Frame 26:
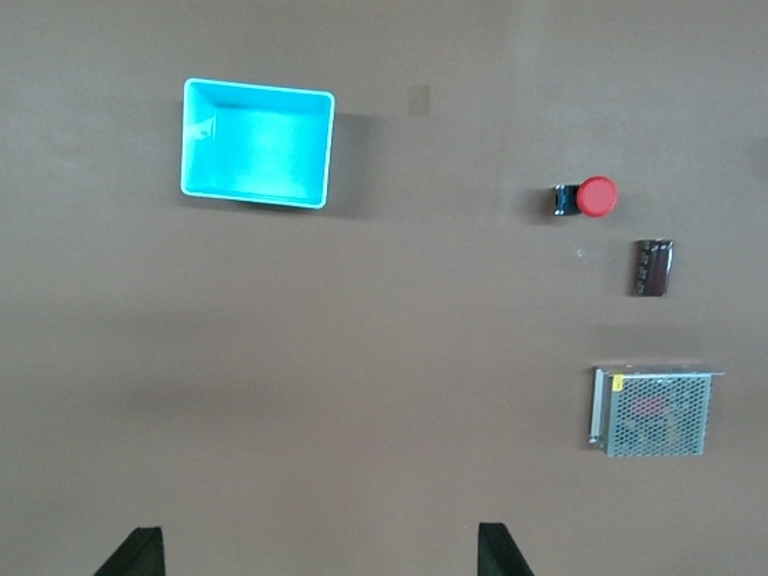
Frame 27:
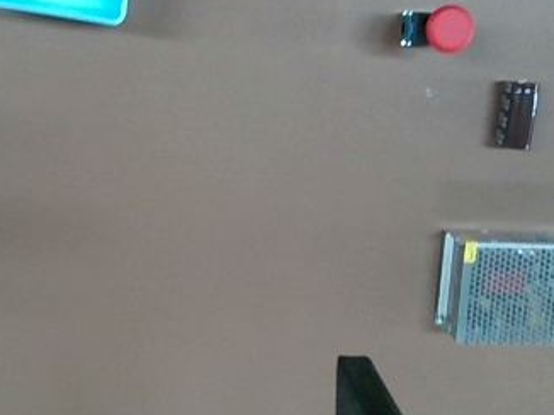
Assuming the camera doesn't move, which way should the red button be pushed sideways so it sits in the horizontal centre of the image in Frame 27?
left

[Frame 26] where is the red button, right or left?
right

